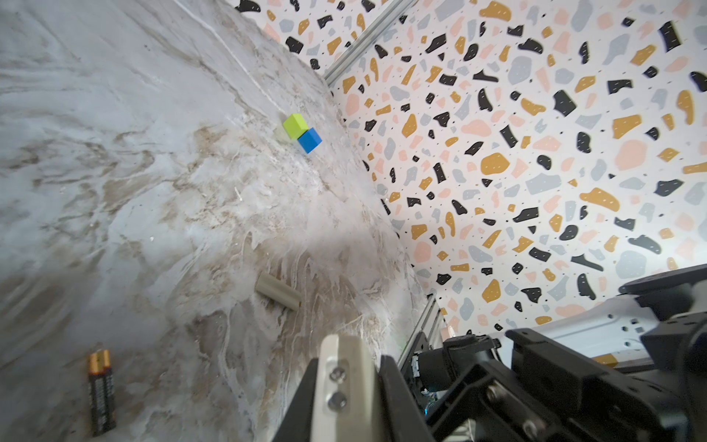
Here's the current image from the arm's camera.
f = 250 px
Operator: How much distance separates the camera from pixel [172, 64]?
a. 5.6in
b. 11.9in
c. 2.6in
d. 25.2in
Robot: b. 11.9in
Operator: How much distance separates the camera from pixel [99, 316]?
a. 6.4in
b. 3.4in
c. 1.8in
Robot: a. 6.4in
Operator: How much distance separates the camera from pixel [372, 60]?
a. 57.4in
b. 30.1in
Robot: b. 30.1in
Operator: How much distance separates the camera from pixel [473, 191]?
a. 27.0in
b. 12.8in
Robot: a. 27.0in
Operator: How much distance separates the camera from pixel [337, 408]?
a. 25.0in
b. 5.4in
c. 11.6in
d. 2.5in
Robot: d. 2.5in
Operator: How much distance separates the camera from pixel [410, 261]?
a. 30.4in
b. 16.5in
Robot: a. 30.4in
